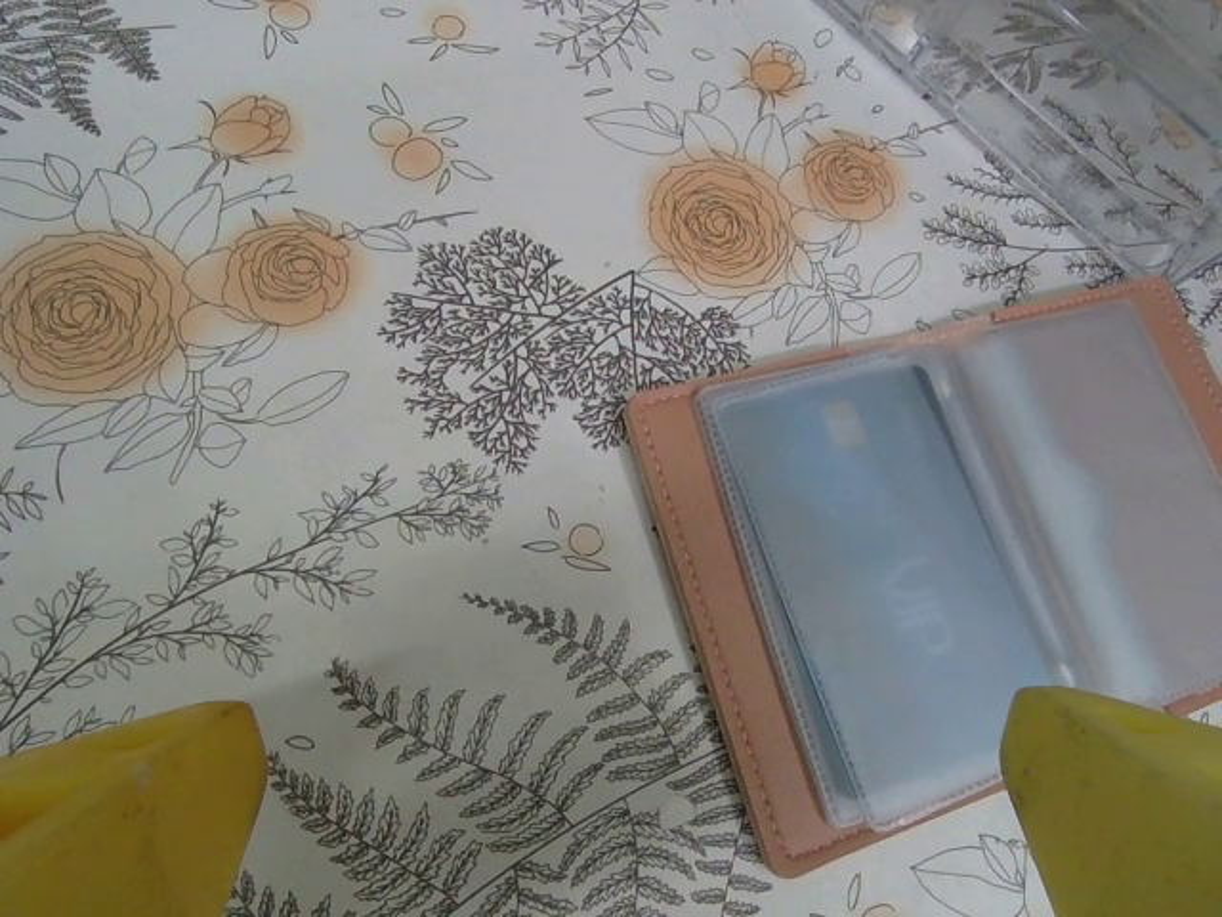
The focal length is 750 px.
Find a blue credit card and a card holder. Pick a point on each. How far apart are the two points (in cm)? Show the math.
Blue credit card: at (898, 602), depth ≈ 16.1 cm
Card holder: at (913, 526), depth ≈ 16.7 cm
Difference across the image ≈ 1.7 cm
Depth difference = 16.7 - 16.1 = 0.6 cm
Total distance = sqrt(difference across the image^2 + depth difference^2) = sqrt(1.7^2 + 0.6^2) = 1.8 cm
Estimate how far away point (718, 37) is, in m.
0.210
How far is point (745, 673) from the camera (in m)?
0.156
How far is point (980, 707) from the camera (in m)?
0.157
